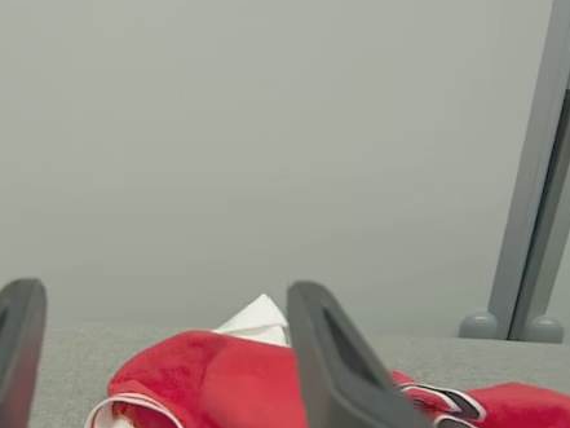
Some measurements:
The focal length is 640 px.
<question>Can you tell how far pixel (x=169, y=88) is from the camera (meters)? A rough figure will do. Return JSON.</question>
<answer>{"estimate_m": 0.65}</answer>
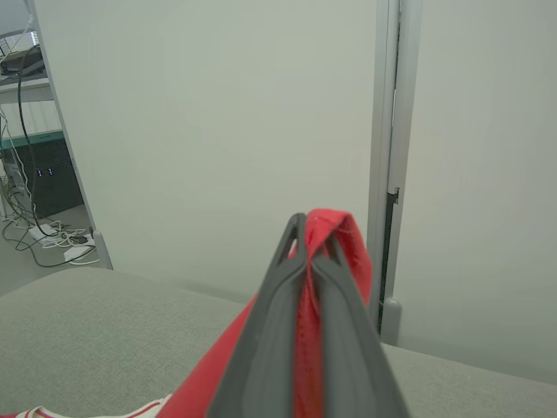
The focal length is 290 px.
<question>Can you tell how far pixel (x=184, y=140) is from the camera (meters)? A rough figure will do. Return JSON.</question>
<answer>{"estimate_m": 0.72}</answer>
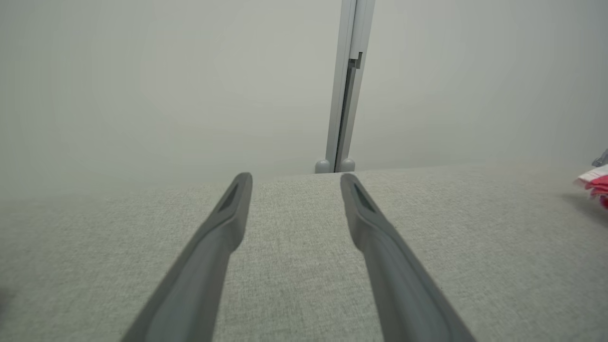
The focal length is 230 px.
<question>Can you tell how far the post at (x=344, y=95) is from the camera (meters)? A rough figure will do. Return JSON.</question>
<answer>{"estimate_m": 0.56}</answer>
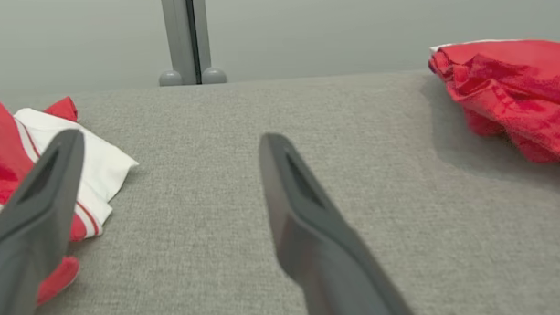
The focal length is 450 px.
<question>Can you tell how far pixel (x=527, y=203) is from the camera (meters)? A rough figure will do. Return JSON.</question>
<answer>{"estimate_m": 0.28}</answer>
